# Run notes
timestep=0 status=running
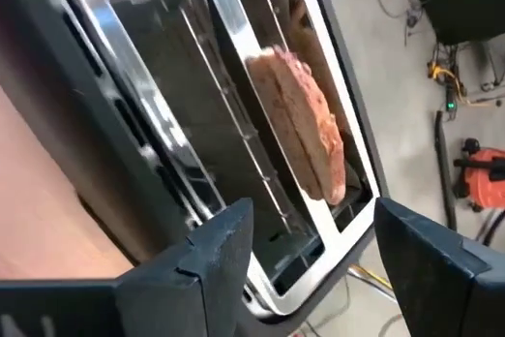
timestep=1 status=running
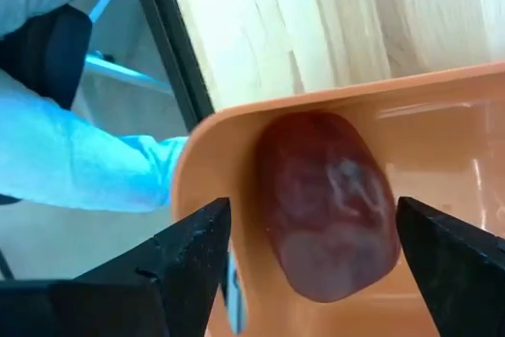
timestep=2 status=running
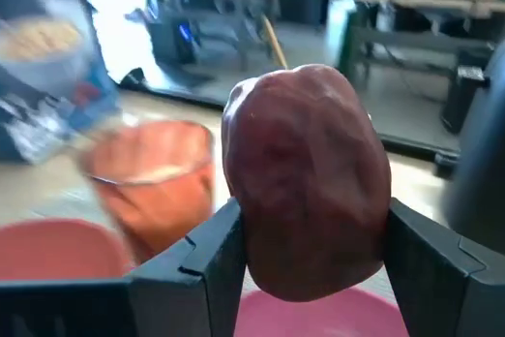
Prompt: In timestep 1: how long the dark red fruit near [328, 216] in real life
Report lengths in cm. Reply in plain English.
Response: Somewhere around 7.8 cm.

